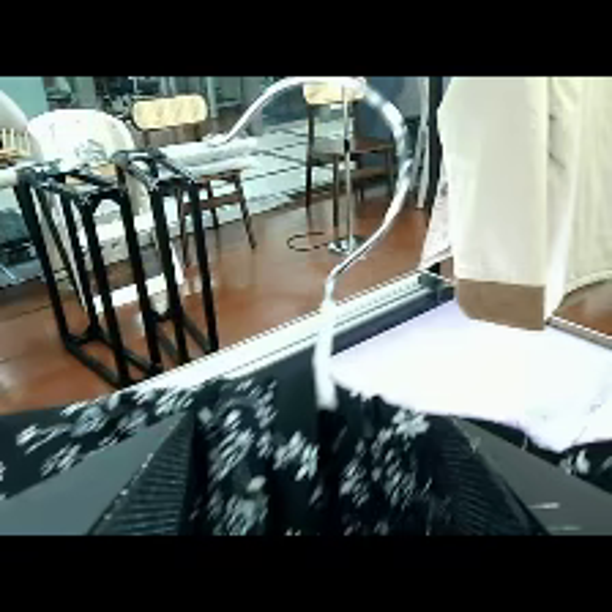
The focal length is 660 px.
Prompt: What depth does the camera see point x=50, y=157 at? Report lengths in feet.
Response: Roughly 7.7 feet.

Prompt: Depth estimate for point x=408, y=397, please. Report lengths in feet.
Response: Roughly 3.0 feet.

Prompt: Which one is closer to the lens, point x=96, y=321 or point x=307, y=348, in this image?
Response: Point x=307, y=348.

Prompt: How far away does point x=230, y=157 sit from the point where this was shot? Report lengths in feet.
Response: Roughly 8.9 feet.

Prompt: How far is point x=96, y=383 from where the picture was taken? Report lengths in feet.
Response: Roughly 6.8 feet.

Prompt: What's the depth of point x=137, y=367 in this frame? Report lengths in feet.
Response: Roughly 6.8 feet.

